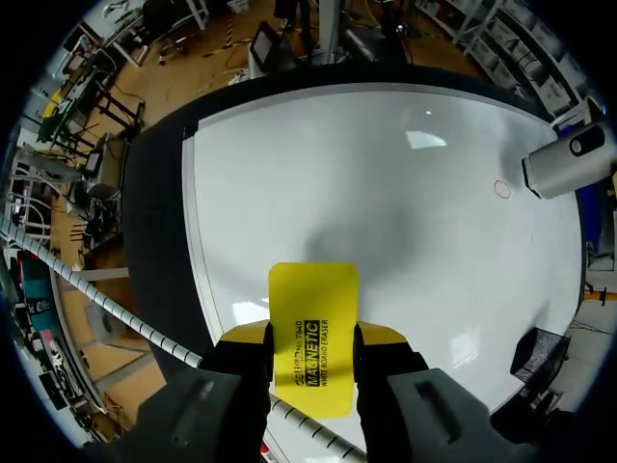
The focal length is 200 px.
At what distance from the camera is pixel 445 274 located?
174 mm

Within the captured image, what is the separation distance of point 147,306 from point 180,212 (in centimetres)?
13.3

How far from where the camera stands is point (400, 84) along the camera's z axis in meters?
0.189

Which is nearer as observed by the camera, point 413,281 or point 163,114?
point 413,281

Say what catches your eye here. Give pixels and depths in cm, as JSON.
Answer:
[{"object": "black-lettered eraser", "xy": [312, 304], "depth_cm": 9.5}]

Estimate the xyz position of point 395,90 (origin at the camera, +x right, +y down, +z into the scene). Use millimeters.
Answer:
(101, -179, 188)

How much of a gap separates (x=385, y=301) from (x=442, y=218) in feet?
0.334

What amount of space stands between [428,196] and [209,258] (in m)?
0.227

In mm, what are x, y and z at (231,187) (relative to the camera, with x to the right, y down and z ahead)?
(-80, -47, 185)

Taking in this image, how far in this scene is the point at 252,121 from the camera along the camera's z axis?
0.620 ft

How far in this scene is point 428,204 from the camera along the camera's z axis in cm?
17.9

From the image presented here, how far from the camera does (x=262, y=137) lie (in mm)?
187

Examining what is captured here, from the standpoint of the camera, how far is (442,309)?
17.2 centimetres

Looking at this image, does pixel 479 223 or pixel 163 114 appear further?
pixel 163 114

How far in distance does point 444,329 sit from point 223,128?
330 millimetres

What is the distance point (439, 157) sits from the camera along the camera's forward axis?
0.595 ft

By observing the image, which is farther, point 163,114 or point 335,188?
point 163,114

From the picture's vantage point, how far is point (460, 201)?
17.8 cm
